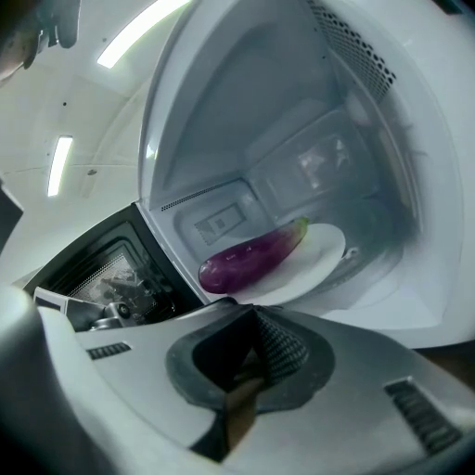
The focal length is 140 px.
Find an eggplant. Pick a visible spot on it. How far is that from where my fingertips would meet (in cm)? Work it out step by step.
Where the fingertips would meet: at (245, 301), depth: about 10.7 cm
Eggplant: at (237, 267), depth: about 14.0 cm
Forward = object depth - fingertip depth = 14.0 - 10.7 = 3.3 cm
Right of the fingertips: about -1.0 cm
Down from the fingertips: about -2.0 cm
Distance = sqrt(forward^2 + right^2 + down^2) = sqrt(3.3^2 + (-1.0)^2 + (-2.0)^2) = 4.0 cm
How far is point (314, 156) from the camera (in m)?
0.255
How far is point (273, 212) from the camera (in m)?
0.382
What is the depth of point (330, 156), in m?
0.236
